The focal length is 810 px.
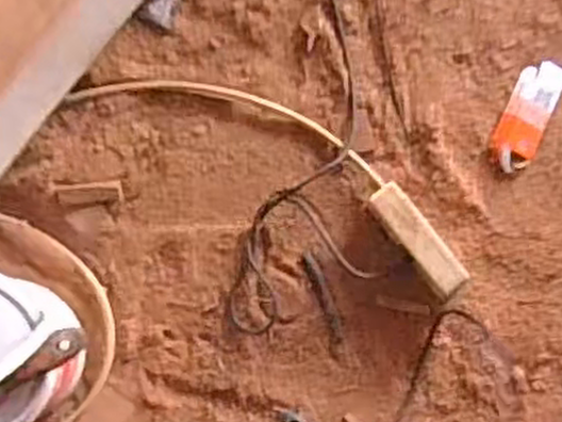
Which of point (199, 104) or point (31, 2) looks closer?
point (31, 2)

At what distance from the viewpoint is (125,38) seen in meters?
1.07

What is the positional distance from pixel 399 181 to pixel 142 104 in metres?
0.33

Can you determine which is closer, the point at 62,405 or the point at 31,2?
the point at 31,2

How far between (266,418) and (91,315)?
245 millimetres

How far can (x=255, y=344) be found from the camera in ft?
3.36

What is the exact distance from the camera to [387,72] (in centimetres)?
106.8

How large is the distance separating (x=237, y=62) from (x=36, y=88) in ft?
0.79

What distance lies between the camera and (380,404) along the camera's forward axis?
1.01 m

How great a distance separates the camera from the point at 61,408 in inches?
39.78

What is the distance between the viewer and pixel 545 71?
1.07 meters

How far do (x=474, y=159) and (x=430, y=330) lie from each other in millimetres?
235

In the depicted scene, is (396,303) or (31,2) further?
(396,303)

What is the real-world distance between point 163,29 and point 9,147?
0.775 ft

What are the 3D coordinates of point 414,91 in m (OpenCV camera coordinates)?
(0.177, -0.156, 1.064)

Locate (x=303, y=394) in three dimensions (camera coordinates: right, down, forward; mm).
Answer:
(30, 231, 1014)

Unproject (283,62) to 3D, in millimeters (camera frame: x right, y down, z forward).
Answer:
(9, -186, 1067)

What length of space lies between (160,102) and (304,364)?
369mm

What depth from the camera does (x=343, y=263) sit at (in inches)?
40.46

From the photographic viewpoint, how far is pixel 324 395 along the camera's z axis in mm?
1012

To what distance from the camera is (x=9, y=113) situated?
94.5cm
